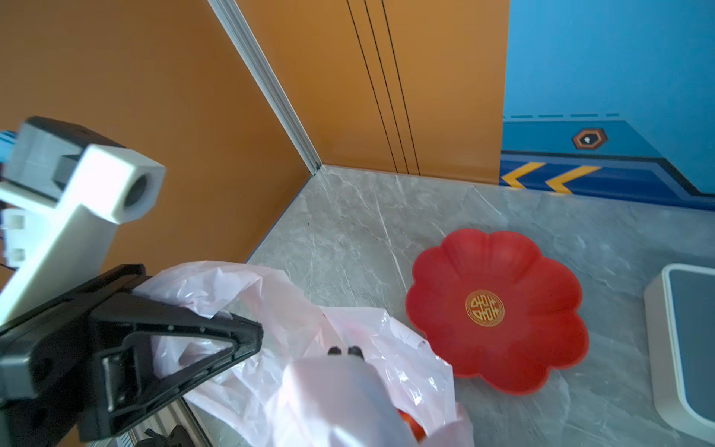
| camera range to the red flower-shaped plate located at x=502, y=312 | 42.6 cm. |
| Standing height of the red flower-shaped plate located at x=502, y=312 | 4.9 cm. |
